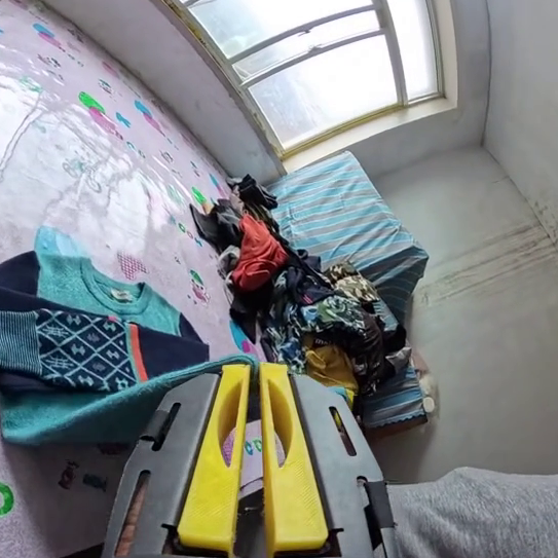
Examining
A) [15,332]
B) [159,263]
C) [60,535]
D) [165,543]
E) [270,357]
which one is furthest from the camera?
[270,357]

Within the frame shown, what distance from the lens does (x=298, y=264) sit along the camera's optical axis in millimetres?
1455

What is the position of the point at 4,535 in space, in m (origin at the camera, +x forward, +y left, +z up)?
(0.118, 0.280, -0.234)

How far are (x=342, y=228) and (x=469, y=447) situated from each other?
1.812m

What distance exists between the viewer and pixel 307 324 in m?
1.247

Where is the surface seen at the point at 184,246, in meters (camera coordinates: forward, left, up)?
(0.929, 0.302, 0.117)

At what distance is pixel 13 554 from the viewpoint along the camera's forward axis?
110 mm

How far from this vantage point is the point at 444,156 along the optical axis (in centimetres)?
264.4

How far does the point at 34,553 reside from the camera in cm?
12.9

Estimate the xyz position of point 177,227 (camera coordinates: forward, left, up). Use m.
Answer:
(0.955, 0.334, 0.186)

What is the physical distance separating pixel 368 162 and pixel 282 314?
208.1cm

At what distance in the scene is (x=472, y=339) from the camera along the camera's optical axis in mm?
1971

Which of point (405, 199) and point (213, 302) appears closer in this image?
point (213, 302)

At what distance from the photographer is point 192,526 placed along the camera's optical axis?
4.7 cm

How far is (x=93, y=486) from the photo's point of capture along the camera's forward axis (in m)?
0.249

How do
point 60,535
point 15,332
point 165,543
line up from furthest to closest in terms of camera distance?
point 15,332 → point 60,535 → point 165,543

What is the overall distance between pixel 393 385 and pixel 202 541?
1765 millimetres

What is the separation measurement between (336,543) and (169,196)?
1.121m

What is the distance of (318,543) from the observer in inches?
1.87

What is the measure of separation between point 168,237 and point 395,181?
8.314 feet

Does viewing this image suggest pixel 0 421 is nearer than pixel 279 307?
Yes

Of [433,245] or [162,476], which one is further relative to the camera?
[433,245]

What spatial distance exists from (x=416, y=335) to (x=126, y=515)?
94.93 inches
